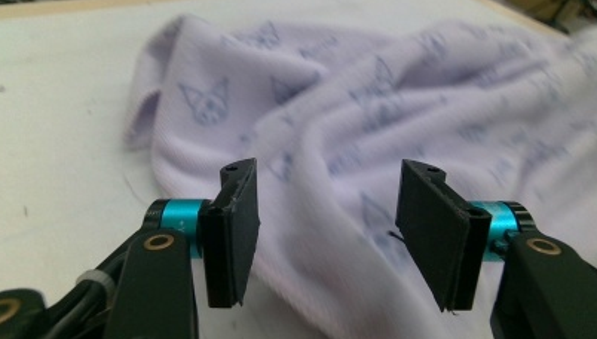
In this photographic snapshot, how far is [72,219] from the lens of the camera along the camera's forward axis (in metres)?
0.146

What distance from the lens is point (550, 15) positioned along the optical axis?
2.189 m

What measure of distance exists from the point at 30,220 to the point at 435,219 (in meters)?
0.167

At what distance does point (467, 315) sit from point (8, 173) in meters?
0.225

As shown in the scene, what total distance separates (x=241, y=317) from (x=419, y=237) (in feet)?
0.267

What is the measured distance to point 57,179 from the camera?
0.522ft

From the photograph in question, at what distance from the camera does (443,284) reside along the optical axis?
77mm

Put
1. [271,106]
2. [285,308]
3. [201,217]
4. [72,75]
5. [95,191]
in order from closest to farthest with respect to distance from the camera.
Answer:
[201,217], [285,308], [95,191], [271,106], [72,75]

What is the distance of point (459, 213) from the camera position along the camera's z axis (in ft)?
0.233

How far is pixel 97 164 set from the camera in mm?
168

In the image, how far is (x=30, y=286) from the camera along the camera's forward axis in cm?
12.6

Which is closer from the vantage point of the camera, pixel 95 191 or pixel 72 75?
pixel 95 191

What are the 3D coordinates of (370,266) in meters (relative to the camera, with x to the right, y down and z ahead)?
(0.021, 0.028, 0.094)

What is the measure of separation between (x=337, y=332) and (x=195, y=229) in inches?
2.13

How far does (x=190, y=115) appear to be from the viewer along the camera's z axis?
0.551ft

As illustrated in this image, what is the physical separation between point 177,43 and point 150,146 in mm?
58

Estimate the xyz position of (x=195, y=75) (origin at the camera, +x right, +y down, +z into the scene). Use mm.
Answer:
(-54, -49, 167)

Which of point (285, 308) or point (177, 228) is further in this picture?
point (285, 308)

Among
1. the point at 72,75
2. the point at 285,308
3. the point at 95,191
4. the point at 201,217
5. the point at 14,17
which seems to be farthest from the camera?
the point at 14,17

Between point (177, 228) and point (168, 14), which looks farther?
point (168, 14)

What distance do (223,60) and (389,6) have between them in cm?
28.2

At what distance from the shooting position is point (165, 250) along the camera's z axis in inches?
2.55

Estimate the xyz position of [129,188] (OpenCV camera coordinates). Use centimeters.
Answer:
(-8.5, 0.9, 16.2)
